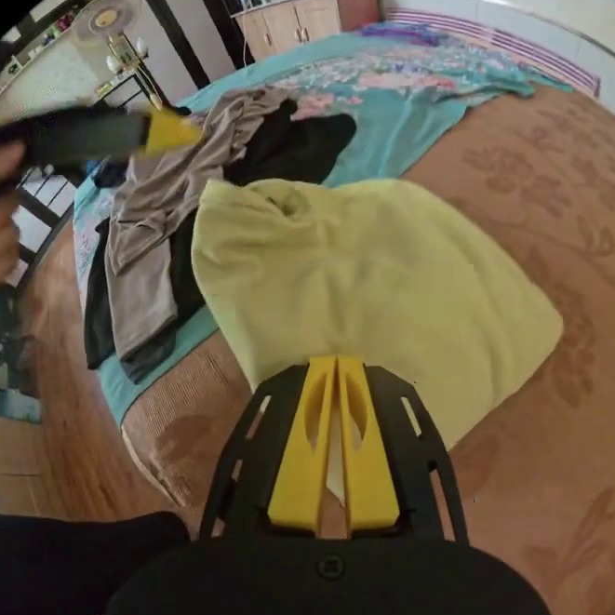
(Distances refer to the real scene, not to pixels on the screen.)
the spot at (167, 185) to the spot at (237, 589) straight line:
606 mm
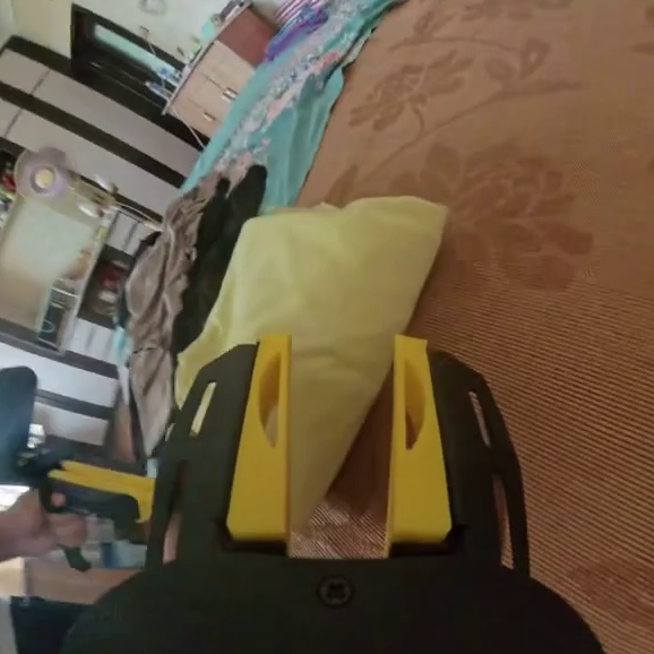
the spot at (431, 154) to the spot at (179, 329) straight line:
527 mm
